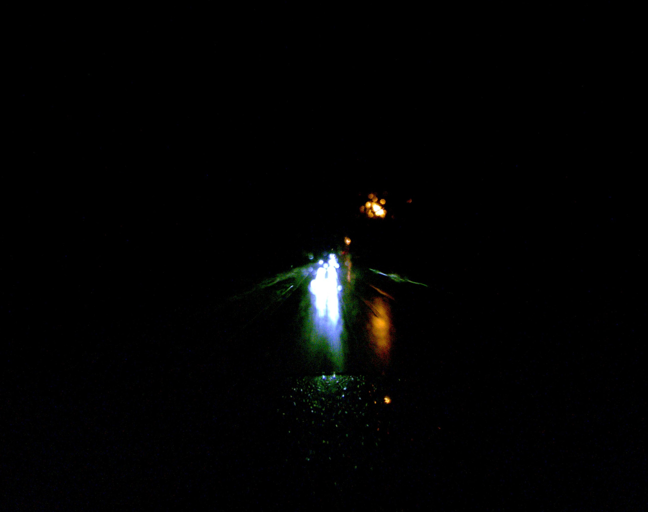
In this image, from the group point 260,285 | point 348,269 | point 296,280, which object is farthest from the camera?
point 348,269

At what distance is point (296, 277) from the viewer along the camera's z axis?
18.4m

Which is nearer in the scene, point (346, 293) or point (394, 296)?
point (394, 296)

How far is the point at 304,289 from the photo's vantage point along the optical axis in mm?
11917

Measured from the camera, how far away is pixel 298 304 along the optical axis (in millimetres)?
8276

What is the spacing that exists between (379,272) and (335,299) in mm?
12205

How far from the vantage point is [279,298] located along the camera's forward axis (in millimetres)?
8966

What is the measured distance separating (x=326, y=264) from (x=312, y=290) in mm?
21655

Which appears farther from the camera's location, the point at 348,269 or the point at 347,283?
the point at 348,269

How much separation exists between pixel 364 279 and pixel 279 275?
8.32m

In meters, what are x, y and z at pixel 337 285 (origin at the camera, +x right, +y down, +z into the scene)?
(0.72, 1.55, 13.21)

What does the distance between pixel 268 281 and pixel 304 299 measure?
281 inches

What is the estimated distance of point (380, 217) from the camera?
3042 cm

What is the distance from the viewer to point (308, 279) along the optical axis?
679 inches

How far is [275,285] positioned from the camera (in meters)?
14.2

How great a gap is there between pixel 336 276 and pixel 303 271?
622 cm

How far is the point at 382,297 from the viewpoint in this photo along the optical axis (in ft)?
29.8

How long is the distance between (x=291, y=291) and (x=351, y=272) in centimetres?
1087

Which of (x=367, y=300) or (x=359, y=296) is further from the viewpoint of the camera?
(x=359, y=296)

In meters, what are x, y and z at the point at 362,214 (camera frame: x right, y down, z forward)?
(6.58, -7.82, 40.13)

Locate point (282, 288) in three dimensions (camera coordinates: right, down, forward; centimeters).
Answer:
(-226, 161, 1210)

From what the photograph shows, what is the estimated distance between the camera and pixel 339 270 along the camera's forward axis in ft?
83.9

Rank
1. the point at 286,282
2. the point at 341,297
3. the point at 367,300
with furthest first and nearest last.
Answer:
the point at 286,282 → the point at 341,297 → the point at 367,300
